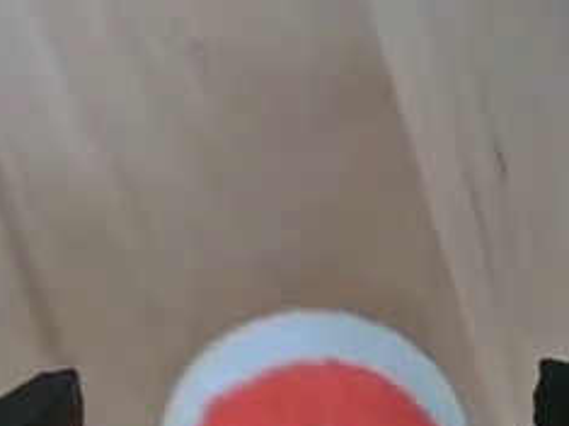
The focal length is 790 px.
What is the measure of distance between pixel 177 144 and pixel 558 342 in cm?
7.3

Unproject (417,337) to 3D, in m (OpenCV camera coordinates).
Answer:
(0.022, 0.021, 0.135)

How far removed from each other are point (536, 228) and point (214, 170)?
2.14 inches

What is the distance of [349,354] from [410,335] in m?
0.022

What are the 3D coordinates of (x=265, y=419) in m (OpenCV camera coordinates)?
(-0.003, 0.031, 0.115)

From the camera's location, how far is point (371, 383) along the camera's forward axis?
114 mm

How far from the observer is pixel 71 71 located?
4.94 inches

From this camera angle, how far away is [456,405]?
129 millimetres

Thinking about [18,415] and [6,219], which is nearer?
[18,415]

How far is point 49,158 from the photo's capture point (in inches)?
5.01

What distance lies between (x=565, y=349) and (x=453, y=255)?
0.026 metres

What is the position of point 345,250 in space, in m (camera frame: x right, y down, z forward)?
(0.010, 0.006, 0.132)

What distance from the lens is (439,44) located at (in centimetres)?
12.8

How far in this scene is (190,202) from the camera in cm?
13.0

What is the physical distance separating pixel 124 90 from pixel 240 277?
36 millimetres

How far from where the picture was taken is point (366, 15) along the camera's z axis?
0.127 metres

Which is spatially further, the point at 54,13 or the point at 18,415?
the point at 54,13

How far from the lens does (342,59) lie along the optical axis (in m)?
0.128

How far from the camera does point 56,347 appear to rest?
0.132 meters

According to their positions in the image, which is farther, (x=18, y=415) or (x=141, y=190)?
(x=141, y=190)
